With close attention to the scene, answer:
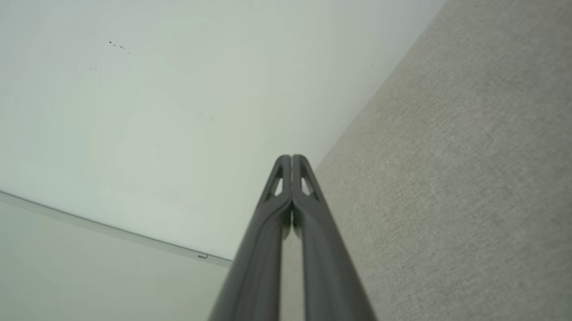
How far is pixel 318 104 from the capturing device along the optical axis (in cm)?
62.4

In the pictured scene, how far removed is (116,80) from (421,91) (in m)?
0.69

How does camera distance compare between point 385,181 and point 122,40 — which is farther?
point 122,40

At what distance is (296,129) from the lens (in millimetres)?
674

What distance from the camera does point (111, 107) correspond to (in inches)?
26.90

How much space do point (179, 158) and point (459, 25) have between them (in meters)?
0.74

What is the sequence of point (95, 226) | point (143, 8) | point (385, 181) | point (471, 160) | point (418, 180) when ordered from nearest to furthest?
point (471, 160) → point (418, 180) → point (385, 181) → point (143, 8) → point (95, 226)

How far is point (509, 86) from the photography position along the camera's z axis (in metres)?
0.18

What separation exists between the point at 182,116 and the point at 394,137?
56.6 cm

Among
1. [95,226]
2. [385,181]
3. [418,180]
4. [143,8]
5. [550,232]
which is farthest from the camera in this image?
[95,226]

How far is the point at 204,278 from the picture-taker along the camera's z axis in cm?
107.9

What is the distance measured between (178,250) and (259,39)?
3.130 feet

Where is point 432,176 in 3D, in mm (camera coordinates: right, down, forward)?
(128, 13, 220)

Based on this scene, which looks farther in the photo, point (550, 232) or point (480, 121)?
point (480, 121)

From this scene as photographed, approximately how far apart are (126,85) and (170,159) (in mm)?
244

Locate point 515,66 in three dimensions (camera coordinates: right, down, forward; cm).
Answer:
(17.7, -7.3, 18.4)

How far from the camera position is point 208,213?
92.9 centimetres

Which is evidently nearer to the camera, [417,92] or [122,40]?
[417,92]

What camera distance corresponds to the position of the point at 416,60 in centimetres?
32.3

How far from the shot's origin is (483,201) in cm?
17.3

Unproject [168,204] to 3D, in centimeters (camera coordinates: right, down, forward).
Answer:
(-42.3, 15.7, 92.0)

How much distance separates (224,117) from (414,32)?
0.48 m

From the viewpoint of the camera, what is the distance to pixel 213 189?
0.85 m
